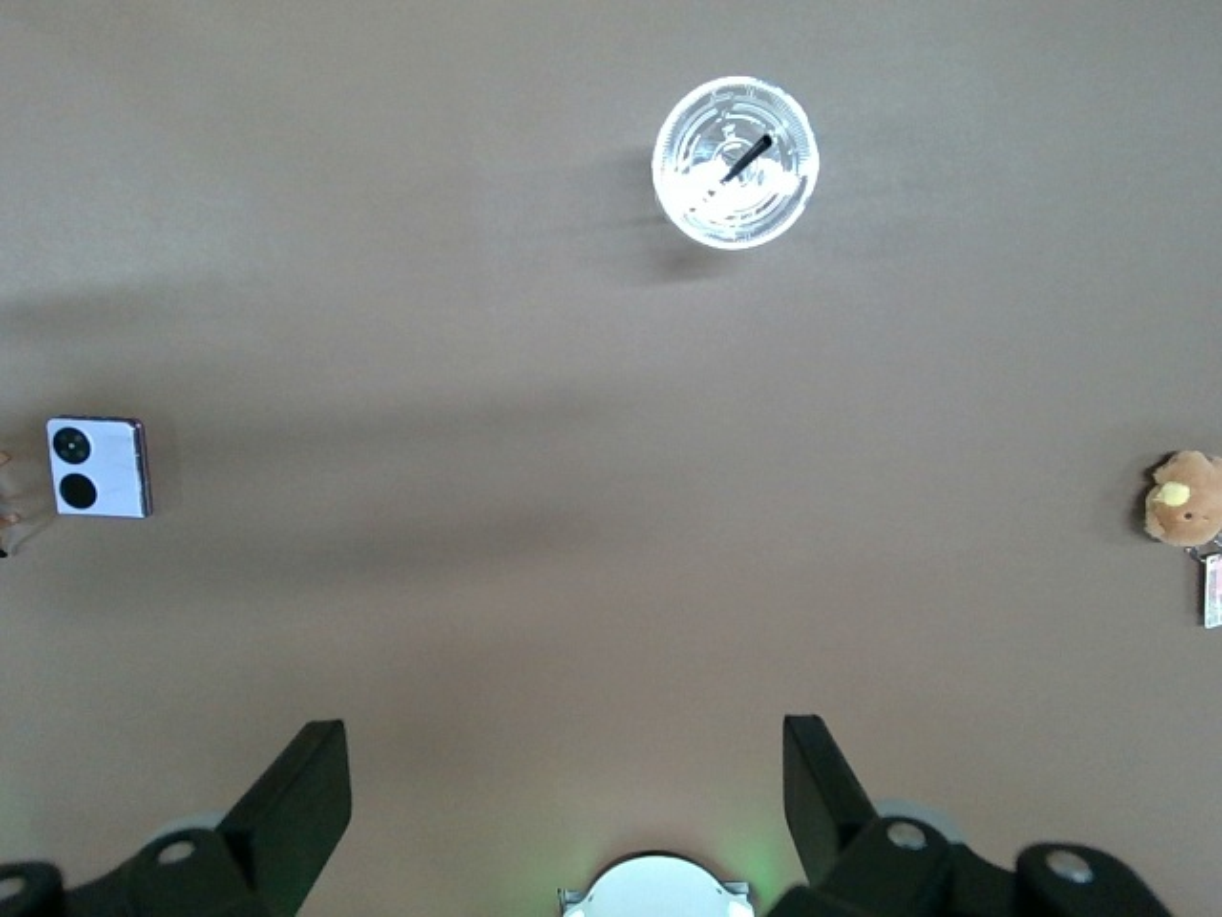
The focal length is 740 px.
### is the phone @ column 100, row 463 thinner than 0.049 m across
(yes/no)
no

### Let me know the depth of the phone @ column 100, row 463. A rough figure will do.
0.61 m

